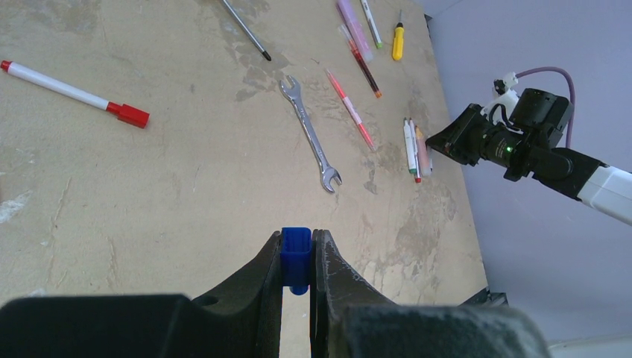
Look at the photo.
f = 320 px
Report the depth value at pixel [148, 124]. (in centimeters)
31.1

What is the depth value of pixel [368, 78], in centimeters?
57.3

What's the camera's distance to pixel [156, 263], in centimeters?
29.0

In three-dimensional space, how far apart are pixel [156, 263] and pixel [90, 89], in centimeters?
16.7

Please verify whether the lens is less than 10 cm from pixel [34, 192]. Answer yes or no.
no

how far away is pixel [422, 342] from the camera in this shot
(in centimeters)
3.1

